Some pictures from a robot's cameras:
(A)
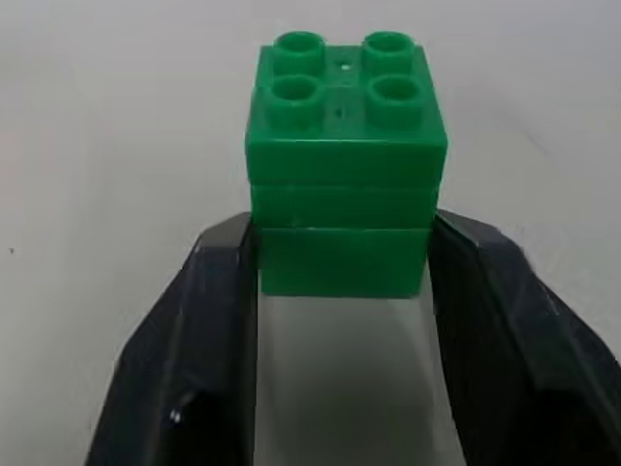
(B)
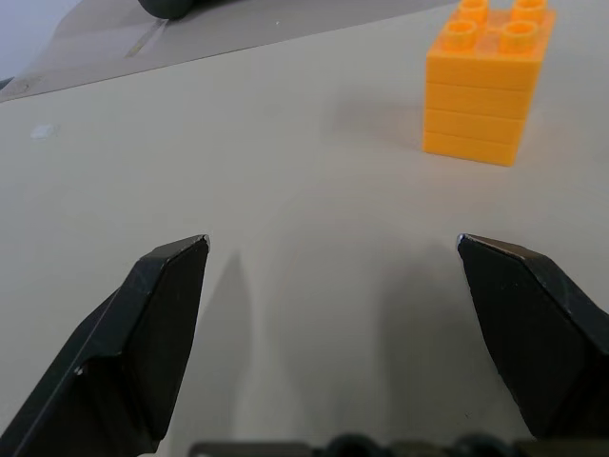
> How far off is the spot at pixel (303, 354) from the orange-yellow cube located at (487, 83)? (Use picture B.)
Estimated: 9.8 cm.
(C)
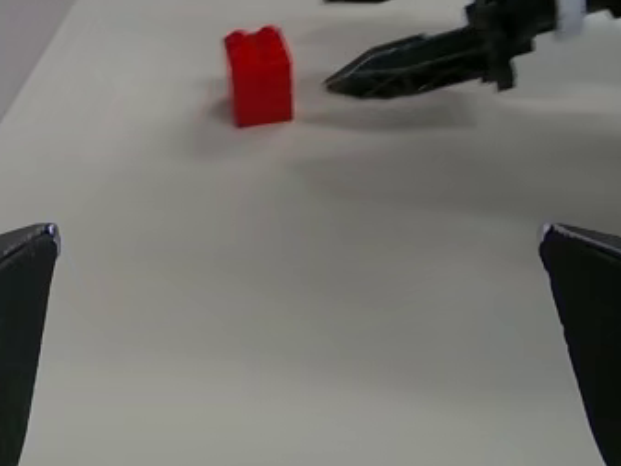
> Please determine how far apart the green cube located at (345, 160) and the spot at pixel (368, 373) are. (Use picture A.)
Approximately 3.7 cm.
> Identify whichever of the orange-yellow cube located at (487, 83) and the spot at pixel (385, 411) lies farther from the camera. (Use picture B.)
The orange-yellow cube located at (487, 83) sits farther back.
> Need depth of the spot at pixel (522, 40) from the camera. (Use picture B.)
It's roughly 10.5 cm from the lens.
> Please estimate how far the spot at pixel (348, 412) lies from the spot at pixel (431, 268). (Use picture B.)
Somewhere around 4.6 cm.
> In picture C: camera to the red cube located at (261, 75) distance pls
Close to 34.4 cm.
